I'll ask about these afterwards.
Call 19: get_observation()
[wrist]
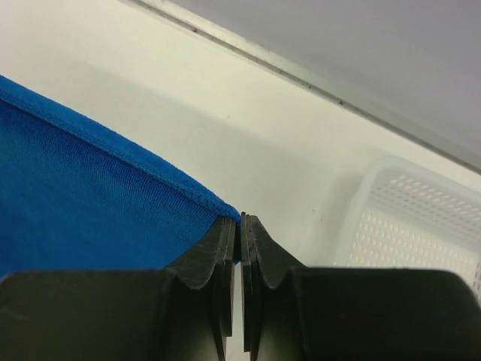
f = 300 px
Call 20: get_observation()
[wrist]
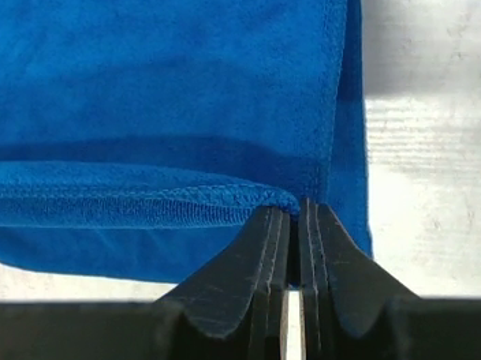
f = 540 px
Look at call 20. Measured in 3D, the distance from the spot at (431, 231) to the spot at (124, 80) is 6.4 inches.
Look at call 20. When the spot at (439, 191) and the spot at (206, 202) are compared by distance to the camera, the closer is the spot at (206, 202).
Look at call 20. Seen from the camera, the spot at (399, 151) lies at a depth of 8.8 inches.
